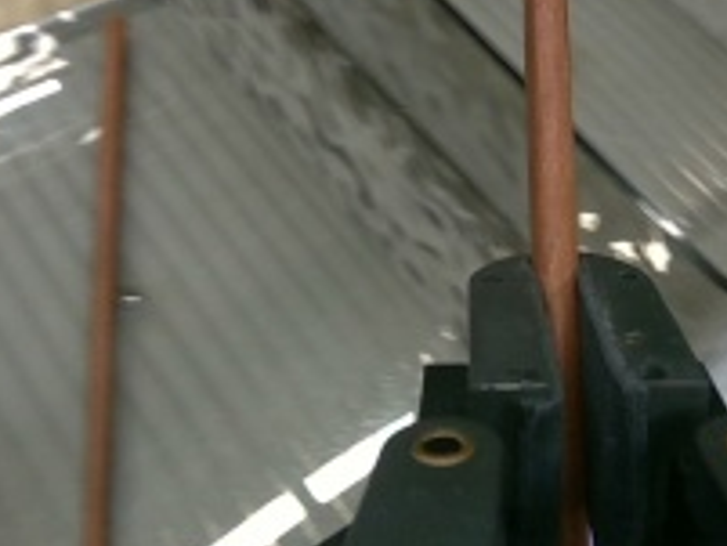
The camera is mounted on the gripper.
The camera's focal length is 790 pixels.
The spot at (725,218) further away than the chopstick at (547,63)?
Yes.

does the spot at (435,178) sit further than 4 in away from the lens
Yes.

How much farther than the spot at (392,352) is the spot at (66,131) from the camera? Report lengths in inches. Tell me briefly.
Estimated 1.8 in.

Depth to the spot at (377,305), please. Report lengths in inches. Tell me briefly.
10.1 in, roughly.

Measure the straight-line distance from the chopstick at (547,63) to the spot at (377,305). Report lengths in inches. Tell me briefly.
Estimated: 5.9 in.

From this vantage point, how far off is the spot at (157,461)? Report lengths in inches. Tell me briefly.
It's 9.1 in away.

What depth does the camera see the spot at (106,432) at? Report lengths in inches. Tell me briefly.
Close to 9.3 in.

